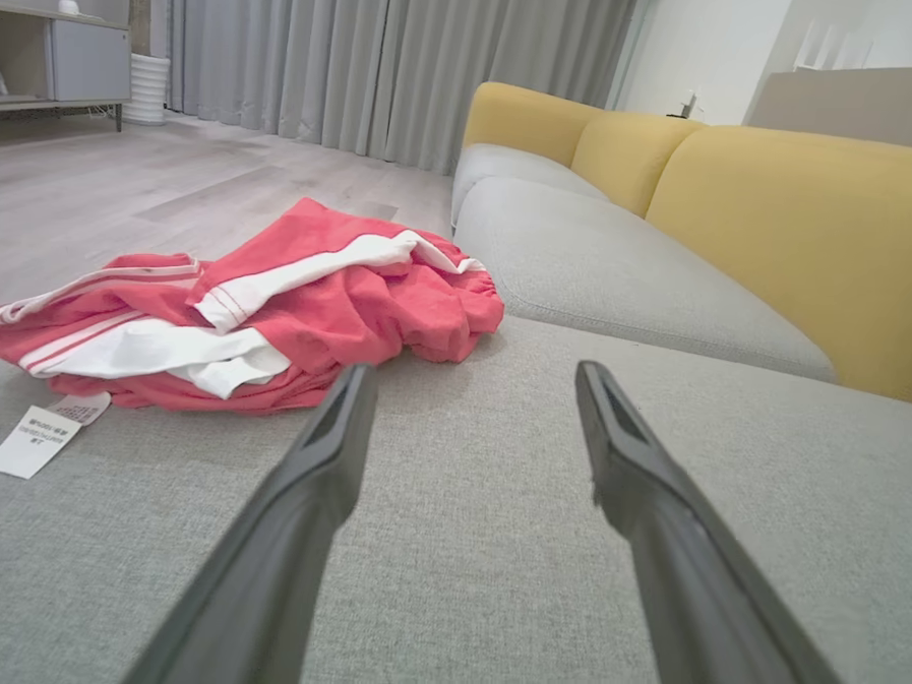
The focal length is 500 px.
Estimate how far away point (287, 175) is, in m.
2.49
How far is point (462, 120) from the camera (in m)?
3.57
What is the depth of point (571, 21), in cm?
334.3
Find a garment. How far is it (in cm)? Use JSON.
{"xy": [175, 331], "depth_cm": 23.9}
